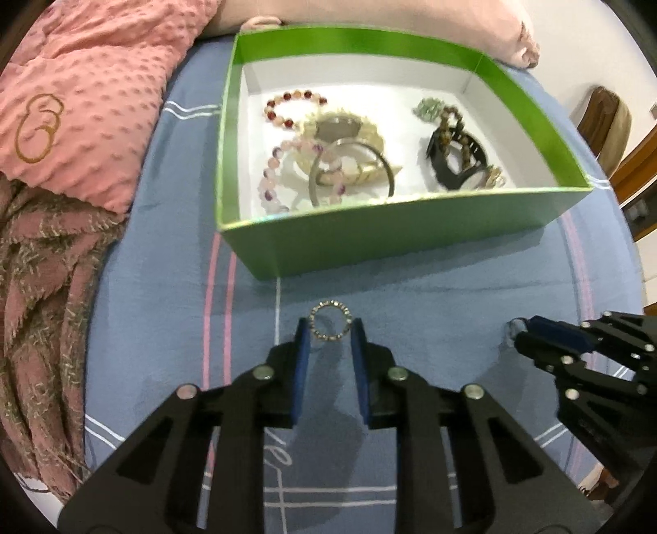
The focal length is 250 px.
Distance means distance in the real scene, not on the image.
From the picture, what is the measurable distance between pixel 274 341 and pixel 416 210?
0.105 m

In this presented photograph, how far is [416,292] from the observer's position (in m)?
0.156

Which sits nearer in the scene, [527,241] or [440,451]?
[440,451]

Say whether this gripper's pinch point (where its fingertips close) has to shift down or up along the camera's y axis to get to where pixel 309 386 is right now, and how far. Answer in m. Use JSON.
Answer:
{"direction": "down", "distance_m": 0.037}

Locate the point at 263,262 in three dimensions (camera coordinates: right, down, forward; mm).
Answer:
(-33, 0, 123)

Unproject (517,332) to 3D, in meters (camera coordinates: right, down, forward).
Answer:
(0.139, 0.052, 0.142)

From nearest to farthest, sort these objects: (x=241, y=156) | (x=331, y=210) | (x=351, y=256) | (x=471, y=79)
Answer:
1. (x=331, y=210)
2. (x=351, y=256)
3. (x=241, y=156)
4. (x=471, y=79)

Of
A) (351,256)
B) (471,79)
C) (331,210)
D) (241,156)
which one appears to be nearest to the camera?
(331,210)

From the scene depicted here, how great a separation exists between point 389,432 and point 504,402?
0.305 feet

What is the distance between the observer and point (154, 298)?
142 millimetres

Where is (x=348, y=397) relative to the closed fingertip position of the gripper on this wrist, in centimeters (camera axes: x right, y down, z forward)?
(1.2, 4.4, 0.2)

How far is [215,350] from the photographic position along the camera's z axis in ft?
0.447

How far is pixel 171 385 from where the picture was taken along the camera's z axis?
125 millimetres

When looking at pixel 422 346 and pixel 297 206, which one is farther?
pixel 297 206

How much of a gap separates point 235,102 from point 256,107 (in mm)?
81

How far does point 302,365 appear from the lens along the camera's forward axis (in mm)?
91

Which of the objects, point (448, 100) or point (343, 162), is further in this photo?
point (448, 100)

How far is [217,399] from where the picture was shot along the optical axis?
68 mm

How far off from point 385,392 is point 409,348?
79mm

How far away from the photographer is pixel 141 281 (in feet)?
0.476

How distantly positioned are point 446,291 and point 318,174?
0.116 metres

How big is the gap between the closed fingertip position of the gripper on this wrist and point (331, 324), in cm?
1.6

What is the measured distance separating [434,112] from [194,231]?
0.242 meters

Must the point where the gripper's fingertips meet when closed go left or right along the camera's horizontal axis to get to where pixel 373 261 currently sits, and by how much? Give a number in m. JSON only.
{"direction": "right", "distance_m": 0.029}

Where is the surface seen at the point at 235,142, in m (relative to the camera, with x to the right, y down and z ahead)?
(-0.054, -0.069, 0.128)

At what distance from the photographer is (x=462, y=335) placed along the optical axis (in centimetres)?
14.8

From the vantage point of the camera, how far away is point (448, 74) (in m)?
0.213
